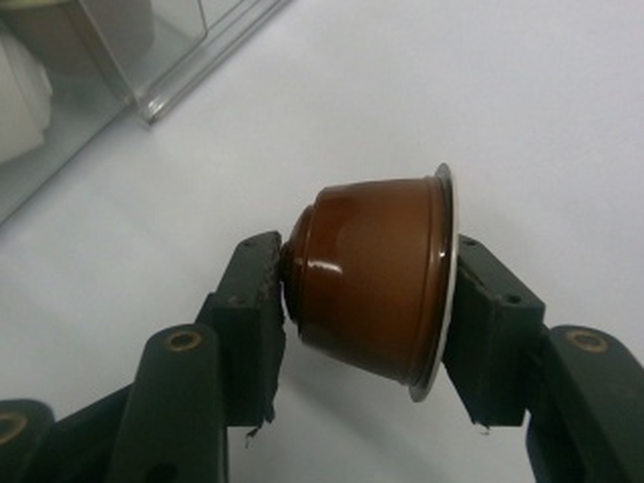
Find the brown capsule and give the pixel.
(x=375, y=288)
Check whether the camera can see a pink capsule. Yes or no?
no
